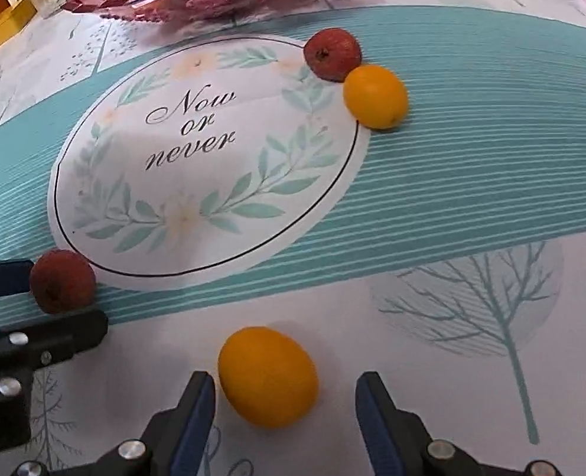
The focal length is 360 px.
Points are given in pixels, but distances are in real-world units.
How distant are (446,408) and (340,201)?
9.8 cm

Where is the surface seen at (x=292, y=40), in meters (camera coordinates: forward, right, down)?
(0.232, 0.000, -0.143)

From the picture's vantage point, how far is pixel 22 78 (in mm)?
301

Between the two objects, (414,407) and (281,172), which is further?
(281,172)

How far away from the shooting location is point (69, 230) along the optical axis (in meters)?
0.18

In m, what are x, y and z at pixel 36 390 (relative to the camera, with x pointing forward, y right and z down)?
(0.133, -0.127, 0.071)

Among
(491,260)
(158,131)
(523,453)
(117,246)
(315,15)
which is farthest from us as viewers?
(315,15)

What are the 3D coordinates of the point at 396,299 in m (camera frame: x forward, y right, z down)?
(0.137, 0.041, 0.023)

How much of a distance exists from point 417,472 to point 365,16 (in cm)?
29.1

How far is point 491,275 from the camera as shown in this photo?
0.14 m

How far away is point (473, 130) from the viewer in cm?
17.6

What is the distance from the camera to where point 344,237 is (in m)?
0.15

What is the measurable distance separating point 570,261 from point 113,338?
215 mm

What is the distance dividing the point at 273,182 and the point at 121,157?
0.10m

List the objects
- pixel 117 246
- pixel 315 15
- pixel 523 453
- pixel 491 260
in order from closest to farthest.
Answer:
pixel 523 453 < pixel 491 260 < pixel 117 246 < pixel 315 15

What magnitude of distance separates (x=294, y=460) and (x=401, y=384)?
0.05 meters

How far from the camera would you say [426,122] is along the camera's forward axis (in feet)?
0.59

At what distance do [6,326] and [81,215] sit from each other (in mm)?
98

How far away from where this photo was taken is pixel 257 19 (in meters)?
0.26

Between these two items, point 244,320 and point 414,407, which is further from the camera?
point 244,320

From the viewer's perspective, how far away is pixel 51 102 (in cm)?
25.1

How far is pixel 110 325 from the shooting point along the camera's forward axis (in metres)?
0.14

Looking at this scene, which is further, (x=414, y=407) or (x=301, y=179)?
(x=301, y=179)
